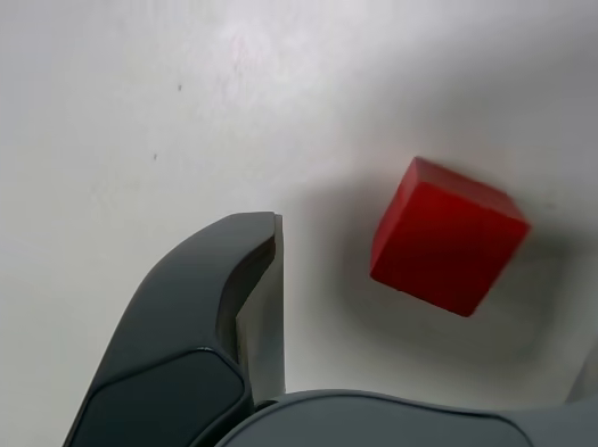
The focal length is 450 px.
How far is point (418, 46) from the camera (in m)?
0.152
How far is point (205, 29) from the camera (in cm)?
17.0
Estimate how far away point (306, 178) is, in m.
0.185
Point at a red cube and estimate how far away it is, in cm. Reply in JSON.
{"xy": [450, 230], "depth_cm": 14.2}
